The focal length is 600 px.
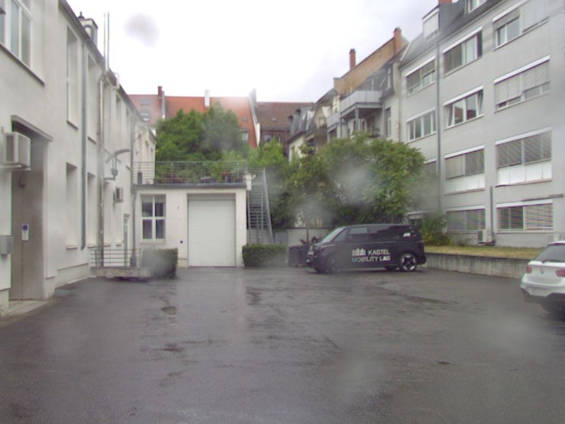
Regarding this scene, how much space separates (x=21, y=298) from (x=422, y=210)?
31.3 meters

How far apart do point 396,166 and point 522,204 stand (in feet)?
26.6

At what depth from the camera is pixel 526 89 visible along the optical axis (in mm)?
29756

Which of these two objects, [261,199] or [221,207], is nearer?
[221,207]

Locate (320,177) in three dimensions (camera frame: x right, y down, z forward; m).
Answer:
(2.19, -2.03, 37.01)

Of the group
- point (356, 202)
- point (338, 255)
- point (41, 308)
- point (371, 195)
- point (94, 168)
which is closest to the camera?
point (41, 308)

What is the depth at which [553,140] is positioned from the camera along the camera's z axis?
108ft

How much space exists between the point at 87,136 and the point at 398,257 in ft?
42.4

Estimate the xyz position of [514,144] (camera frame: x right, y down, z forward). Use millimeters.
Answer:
(11531, -3314, 32559)

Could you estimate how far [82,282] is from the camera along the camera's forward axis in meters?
18.0

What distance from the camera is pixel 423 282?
20231 millimetres

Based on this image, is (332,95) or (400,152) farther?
(332,95)

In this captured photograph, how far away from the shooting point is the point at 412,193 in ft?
113

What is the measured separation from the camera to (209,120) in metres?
61.1

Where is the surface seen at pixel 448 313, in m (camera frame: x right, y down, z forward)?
(3.11, 1.89, 12.07)

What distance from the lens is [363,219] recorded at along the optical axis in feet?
119

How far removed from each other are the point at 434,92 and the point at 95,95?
23.9m

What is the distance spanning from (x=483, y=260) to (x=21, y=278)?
16.3 meters

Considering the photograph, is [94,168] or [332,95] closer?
[94,168]

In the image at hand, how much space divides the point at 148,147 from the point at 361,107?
54.3ft

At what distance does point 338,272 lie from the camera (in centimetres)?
2424

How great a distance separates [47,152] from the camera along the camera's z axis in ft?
41.6

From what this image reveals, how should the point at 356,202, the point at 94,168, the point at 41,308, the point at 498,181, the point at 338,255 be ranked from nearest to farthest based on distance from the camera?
the point at 41,308
the point at 94,168
the point at 338,255
the point at 498,181
the point at 356,202
